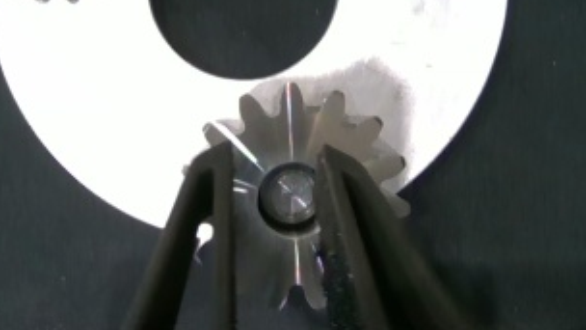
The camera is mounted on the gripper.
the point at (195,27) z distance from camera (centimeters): 17.5
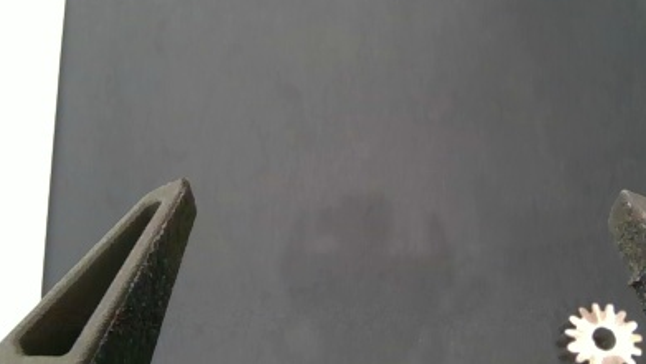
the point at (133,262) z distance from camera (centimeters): 9.6
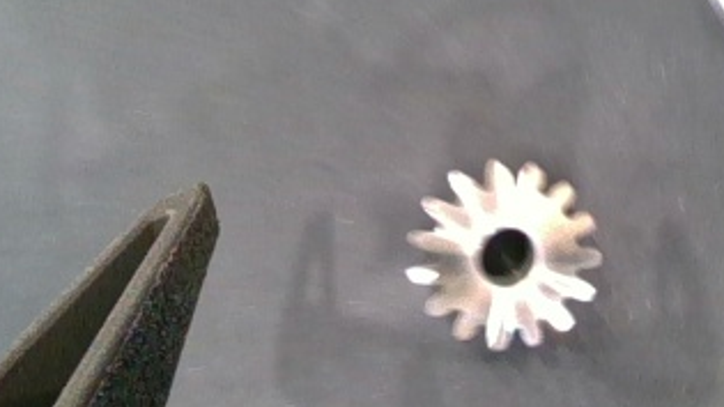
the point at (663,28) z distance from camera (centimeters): 21.7
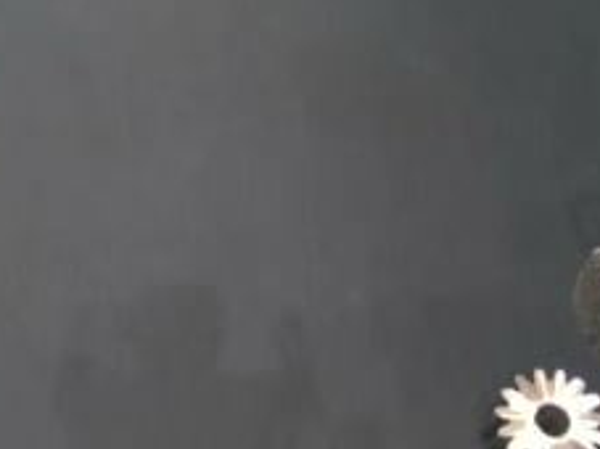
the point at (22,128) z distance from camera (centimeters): 51.3
